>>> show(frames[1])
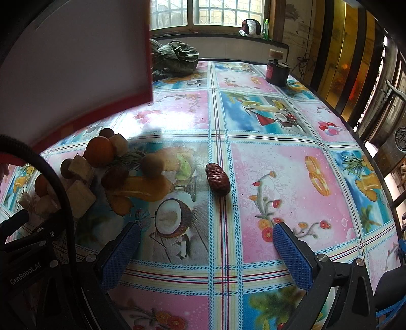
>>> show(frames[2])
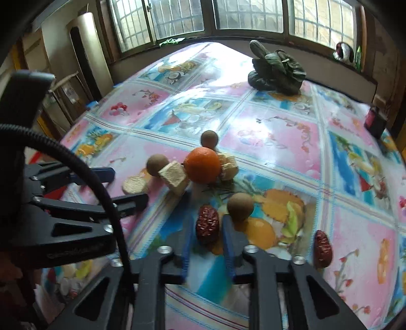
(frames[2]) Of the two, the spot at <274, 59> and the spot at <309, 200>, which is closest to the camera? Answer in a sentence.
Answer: Of the spot at <274, 59> and the spot at <309, 200>, the one in front from the camera's view is the spot at <309, 200>.
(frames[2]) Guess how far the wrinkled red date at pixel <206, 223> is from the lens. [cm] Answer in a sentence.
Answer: From the look of it, the wrinkled red date at pixel <206, 223> is 11.6cm from the camera.
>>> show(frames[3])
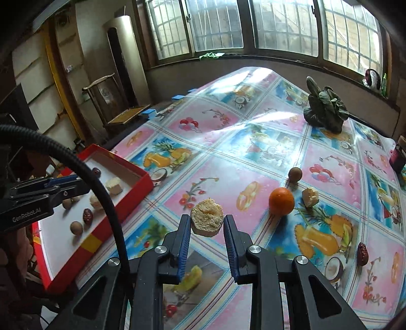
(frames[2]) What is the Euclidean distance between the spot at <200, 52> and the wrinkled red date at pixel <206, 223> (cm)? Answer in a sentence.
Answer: In the real scene, the spot at <200, 52> and the wrinkled red date at pixel <206, 223> are separated by 48.6cm, point to point.
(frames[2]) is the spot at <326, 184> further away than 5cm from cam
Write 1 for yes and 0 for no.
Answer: 1
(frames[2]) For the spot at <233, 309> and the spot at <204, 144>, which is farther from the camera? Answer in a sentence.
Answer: Given the spot at <233, 309> and the spot at <204, 144>, the farther one from the lens is the spot at <204, 144>.
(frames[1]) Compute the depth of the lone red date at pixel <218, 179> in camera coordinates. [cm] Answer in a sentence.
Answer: Along the camera's viewing axis, the lone red date at pixel <218, 179> is 12.2cm out.
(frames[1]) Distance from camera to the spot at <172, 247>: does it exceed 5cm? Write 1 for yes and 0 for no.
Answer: 1
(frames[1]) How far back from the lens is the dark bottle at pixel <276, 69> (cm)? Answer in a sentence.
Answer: From where the picture was taken, the dark bottle at pixel <276, 69> is about 27.2cm away.
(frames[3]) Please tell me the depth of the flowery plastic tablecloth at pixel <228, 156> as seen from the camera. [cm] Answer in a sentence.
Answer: The camera is separated from the flowery plastic tablecloth at pixel <228, 156> by 26.9cm.
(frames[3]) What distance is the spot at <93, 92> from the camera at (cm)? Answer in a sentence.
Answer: The spot at <93, 92> appears at a camera distance of 113.9cm.
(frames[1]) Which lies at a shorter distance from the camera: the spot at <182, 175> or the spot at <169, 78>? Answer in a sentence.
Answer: Depth-wise, of the spot at <182, 175> and the spot at <169, 78>, the nearer is the spot at <182, 175>.
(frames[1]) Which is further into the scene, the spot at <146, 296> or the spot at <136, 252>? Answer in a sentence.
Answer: Comparing the spot at <146, 296> with the spot at <136, 252>, the object at greater depth is the spot at <136, 252>.
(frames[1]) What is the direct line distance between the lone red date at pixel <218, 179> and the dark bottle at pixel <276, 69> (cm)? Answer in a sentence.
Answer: The real-world distance between the lone red date at pixel <218, 179> and the dark bottle at pixel <276, 69> is approximately 34.1cm.
